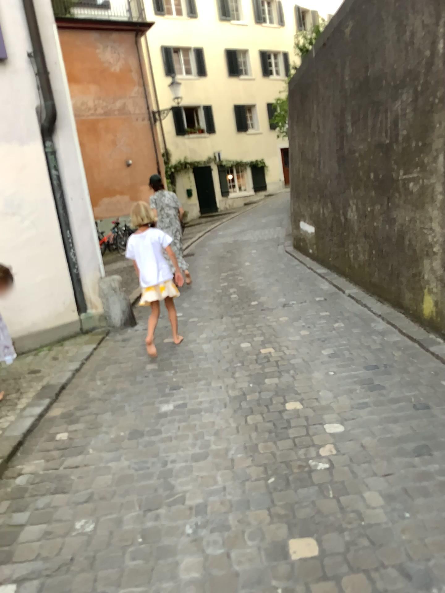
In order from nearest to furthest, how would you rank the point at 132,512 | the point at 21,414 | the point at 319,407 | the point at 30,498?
the point at 132,512 → the point at 30,498 → the point at 319,407 → the point at 21,414

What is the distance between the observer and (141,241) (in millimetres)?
4160

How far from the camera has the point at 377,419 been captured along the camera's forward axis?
267 cm

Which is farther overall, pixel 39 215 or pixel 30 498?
pixel 39 215

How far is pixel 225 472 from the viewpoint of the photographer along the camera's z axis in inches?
93.4

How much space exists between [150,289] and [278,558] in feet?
8.81

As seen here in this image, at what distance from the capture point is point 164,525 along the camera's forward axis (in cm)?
206

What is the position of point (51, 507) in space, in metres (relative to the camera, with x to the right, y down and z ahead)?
(-0.80, 0.99, 2.26)

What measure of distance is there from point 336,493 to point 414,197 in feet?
8.73

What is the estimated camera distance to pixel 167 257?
4188 millimetres

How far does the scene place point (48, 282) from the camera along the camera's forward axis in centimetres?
468

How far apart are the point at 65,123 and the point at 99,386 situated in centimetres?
277

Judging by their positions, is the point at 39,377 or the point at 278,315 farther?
the point at 278,315

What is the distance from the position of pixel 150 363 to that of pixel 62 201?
204cm

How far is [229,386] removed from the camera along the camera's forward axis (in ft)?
10.9

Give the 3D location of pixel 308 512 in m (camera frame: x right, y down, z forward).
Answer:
(0.36, 0.91, 2.04)

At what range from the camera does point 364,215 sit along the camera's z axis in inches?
197

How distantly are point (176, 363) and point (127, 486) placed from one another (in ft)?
5.08

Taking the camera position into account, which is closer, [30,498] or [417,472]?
[417,472]

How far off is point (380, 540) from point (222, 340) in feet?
8.32

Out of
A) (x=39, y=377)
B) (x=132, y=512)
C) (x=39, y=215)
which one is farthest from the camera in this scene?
(x=39, y=215)

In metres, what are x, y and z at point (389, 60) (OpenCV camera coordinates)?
(1.43, -2.02, 4.20)

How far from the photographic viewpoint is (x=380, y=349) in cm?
364
